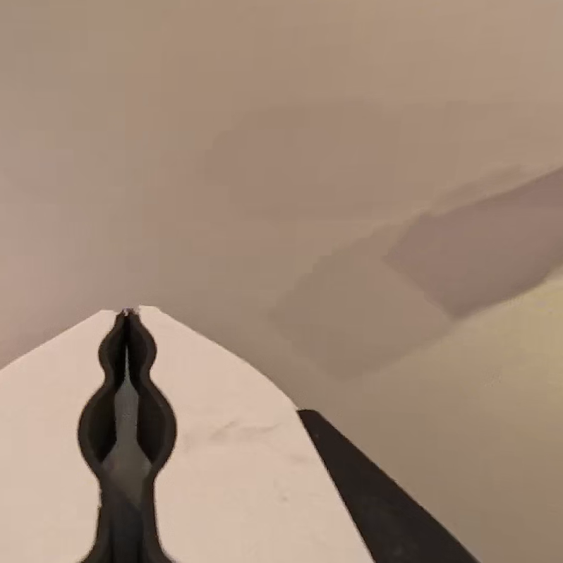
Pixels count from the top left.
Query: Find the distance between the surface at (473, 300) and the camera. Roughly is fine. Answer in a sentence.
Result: Judging by eye, the surface at (473, 300) is 17 cm from the camera.
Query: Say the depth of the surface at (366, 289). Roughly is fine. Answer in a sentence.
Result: The surface at (366, 289) has a depth from the camera of 16 cm.
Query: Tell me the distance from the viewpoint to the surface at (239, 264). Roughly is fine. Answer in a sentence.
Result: The estimated depth of the surface at (239, 264) from the camera is 16 cm.
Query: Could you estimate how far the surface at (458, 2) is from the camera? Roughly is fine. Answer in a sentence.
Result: The z-distance from the camera to the surface at (458, 2) is 20 cm.
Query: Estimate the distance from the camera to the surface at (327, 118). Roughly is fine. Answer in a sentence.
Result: The surface at (327, 118) lies at roughly 18 cm from the camera.
